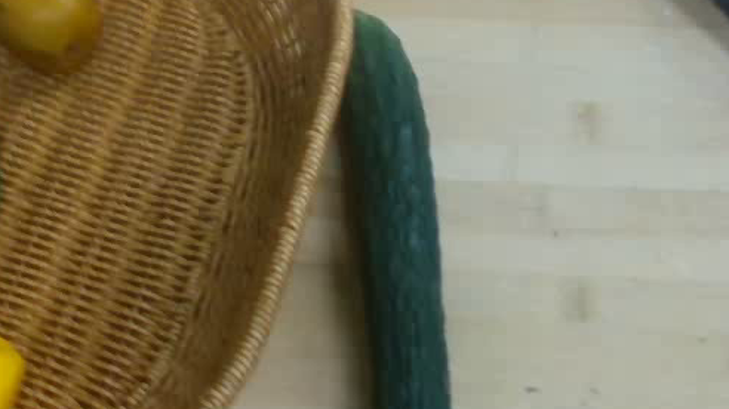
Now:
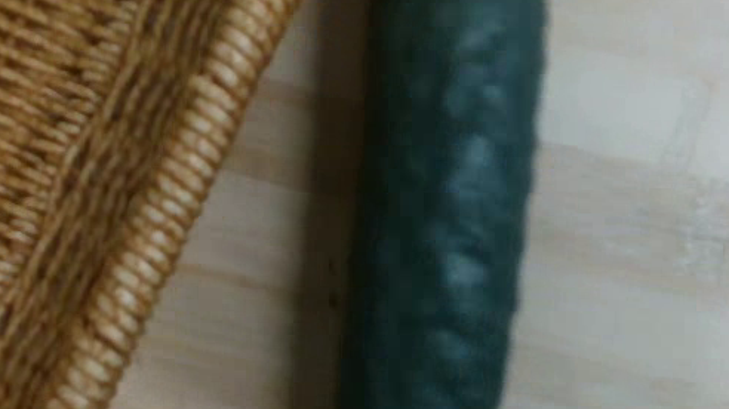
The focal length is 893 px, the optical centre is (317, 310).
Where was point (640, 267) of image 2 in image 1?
[503, 226]
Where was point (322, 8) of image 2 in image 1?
[328, 139]
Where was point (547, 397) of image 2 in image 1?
[474, 291]
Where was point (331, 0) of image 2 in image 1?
[332, 135]
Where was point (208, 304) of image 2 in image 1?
[299, 277]
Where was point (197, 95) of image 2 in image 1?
[308, 137]
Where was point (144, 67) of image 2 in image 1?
[251, 172]
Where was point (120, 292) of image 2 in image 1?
[292, 209]
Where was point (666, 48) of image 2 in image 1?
[490, 132]
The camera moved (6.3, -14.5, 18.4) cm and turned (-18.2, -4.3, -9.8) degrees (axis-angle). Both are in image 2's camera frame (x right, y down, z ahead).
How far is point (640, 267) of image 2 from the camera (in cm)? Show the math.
Same point in image 1: (503, 226)
Lens distortion: small
With the camera's turn undone = (503, 226) rotated by (18.2, 4.3, 9.8) degrees = (631, -39)
Disparity in y = -39 - 267 = -306 px
Pixels from centre = -39 - 310 = -349 px
Depth = (focal length * move down - pixels from centre * move ahead) / disparity = (893 * (-14.5) - (-349) * 18.4) / (-306) = (-12948.5 - (-6421.6)) / (-306) = -6526.9 / (-306) = 21.3 cm
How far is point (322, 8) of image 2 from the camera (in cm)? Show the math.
Same point in image 1: (328, 139)
Lens distortion: small
With the camera's turn undone = (328, 139) rotated by (18.2, 4.3, 9.8) degrees = (460, -175)
Disparity in y = -175 - 8 = -183 px
Pixels from centre = -175 - 310 = -485 px
Depth = (focal length * move down - pixels from centre * move ahead) / disparity = (893 * (-14.5) - (-485) * 18.4) / (-183) = (-12948.5 - (-8924)) / (-183) = -4024.5 / (-183) = 22.0 cm
